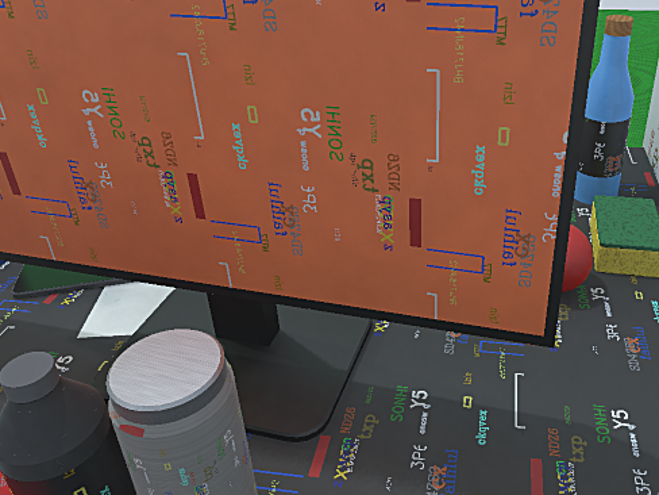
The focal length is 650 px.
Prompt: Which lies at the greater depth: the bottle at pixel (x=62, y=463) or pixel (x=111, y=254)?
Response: pixel (x=111, y=254)

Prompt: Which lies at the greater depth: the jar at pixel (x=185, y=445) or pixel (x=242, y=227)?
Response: pixel (x=242, y=227)

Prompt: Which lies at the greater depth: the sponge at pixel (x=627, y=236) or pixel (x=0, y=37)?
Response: sponge at pixel (x=627, y=236)

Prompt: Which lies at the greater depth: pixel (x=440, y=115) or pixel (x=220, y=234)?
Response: pixel (x=220, y=234)

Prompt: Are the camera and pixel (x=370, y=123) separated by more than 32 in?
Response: nope

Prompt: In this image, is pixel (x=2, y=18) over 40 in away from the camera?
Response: nope

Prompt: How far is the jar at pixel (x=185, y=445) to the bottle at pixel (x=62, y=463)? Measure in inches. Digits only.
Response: 3.4

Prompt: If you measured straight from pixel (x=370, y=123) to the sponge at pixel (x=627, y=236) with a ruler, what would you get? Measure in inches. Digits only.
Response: 14.8

